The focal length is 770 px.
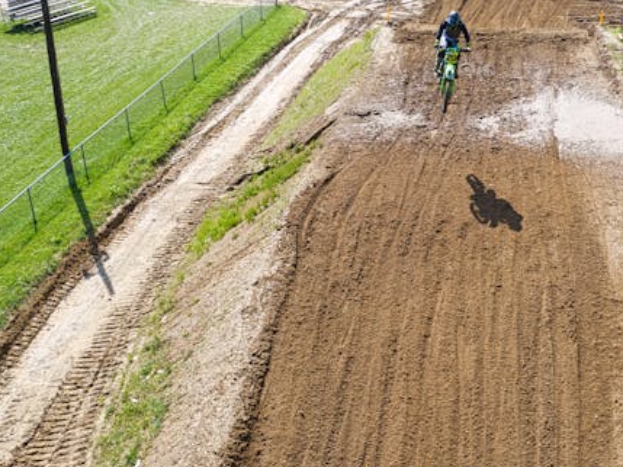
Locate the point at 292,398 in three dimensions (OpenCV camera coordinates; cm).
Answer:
(-33, 303, 1442)

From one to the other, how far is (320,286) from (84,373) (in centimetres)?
614

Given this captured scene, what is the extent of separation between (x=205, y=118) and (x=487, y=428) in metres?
21.5

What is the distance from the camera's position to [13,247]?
77.6ft

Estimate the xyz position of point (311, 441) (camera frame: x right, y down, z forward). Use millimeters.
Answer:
(19, 3569, 13423)

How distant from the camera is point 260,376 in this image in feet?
49.4

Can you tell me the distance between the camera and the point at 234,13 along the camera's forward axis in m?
44.1

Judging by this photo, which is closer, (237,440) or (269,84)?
(237,440)

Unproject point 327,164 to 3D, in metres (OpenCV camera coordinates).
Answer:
(0.48, -2.01, 22.54)

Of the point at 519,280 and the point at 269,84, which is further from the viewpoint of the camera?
the point at 269,84

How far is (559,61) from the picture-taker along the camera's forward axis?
93.4ft

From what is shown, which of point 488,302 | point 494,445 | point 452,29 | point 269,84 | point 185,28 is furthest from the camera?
point 185,28

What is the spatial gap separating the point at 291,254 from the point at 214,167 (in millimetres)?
10016

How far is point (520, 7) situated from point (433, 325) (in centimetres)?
2862

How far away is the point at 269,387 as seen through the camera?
48.5ft

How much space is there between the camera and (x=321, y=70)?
112 ft

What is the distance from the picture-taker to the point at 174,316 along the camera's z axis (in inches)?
776

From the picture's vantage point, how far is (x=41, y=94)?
34153 millimetres

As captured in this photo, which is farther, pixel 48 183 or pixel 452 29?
pixel 48 183

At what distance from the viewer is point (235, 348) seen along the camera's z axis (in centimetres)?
1607

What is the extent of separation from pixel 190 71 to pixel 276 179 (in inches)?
520

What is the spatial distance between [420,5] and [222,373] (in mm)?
30762

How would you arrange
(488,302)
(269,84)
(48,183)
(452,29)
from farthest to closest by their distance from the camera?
(269,84), (48,183), (452,29), (488,302)
